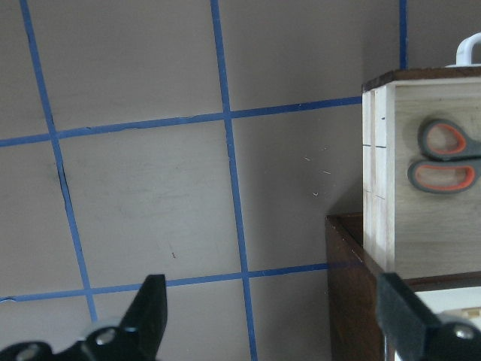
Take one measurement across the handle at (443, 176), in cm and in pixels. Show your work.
Actual size ≈ 3.4 cm
Endpoints: (443, 162), (445, 193)
Size in the image = √((445 − 443)² + (193 − 162)²) = 31 px
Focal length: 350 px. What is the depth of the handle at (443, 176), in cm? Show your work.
Depth = focal length × actual size ÷ size in the image = 350 × 3.4 ÷ 31 = 38.4 cm
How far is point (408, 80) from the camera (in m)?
0.324
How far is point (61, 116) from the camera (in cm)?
47.1
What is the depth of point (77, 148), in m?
0.480
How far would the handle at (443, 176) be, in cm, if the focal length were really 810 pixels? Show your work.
Depth = focal length × actual size ÷ size in the image = 810 × 3.4 ÷ 31 = 88.8 cm
